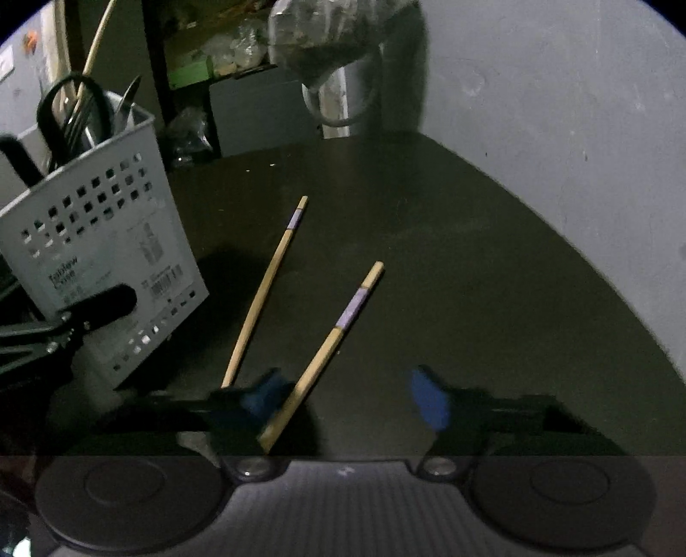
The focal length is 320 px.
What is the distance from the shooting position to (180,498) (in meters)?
0.04

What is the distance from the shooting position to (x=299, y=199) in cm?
34.1

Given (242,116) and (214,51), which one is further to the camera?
(214,51)

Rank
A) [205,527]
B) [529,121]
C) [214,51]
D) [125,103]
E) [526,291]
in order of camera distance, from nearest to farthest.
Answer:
[205,527] → [125,103] → [526,291] → [529,121] → [214,51]

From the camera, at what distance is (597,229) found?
0.711 feet

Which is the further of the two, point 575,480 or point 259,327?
point 259,327

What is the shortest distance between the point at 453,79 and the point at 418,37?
146 mm

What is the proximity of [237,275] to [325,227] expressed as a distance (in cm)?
9.4

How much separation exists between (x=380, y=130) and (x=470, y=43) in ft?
1.47

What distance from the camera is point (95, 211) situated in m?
0.13

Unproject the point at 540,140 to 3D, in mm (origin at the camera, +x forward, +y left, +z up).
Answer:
(256, -199, 165)

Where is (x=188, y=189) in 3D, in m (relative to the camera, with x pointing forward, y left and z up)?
(0.411, 0.238, 0.162)

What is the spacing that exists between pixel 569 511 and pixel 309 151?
524 mm

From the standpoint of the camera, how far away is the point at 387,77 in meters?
0.59

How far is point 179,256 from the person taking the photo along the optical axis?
0.19 metres

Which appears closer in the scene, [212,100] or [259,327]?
[259,327]

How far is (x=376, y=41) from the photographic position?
1.270ft

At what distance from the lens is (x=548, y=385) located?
0.16 m

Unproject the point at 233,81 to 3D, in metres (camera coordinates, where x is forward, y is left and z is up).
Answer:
(0.845, 0.392, 0.738)

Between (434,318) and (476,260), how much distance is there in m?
0.08

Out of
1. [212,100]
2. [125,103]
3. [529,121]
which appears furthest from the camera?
[212,100]

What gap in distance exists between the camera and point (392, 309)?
0.21m

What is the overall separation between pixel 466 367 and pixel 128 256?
21.0 cm
